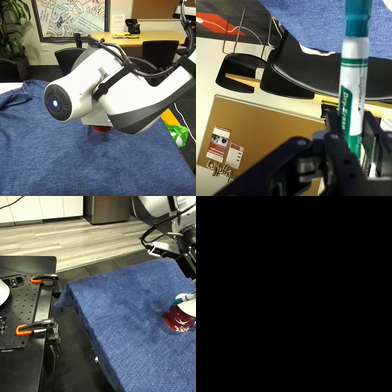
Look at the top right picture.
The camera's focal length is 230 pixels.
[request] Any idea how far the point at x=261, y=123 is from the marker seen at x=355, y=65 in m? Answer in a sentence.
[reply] The segment joining the point at x=261, y=123 and the marker seen at x=355, y=65 has a length of 3.03 meters.
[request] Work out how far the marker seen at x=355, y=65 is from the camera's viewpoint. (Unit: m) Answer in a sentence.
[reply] The image puts the marker seen at x=355, y=65 at a depth of 0.14 meters.
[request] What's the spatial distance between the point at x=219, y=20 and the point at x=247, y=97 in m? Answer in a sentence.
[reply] The actual distance between the point at x=219, y=20 and the point at x=247, y=97 is close to 1.08 meters.
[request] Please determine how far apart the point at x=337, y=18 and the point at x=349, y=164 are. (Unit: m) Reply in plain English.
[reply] Straight-line distance, the point at x=337, y=18 to the point at x=349, y=164: 0.36 meters.
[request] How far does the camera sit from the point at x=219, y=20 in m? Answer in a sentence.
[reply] From the lens, the point at x=219, y=20 is about 3.07 meters away.
